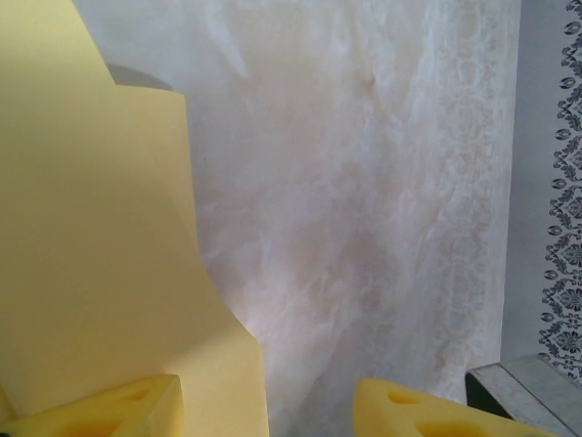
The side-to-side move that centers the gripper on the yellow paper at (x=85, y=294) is 0.034 m to the left.
